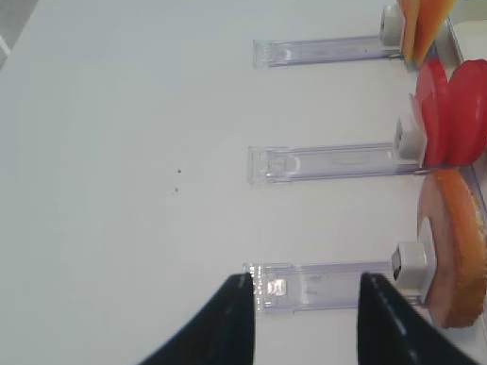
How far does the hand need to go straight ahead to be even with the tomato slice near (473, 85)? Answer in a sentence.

Measured along the approach axis, the fingertips are short of the tomato slice near (473, 85) by 9.2 in.

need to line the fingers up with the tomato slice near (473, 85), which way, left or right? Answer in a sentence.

Relative to the gripper, the tomato slice near (473, 85) is on the right.

